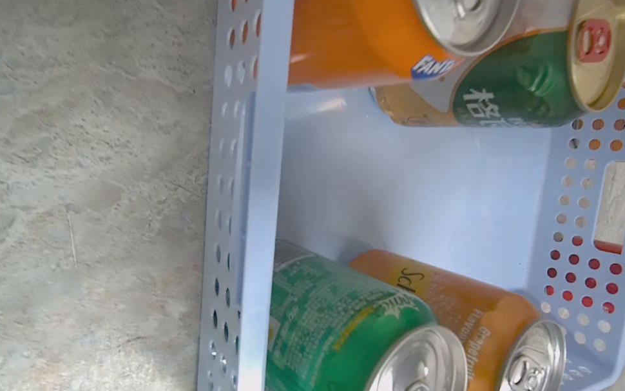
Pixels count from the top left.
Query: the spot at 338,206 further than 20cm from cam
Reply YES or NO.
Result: YES
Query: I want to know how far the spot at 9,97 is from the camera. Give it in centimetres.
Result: 16.5
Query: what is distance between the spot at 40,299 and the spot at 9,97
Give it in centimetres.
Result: 7.7
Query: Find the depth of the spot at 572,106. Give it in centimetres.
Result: 18.2
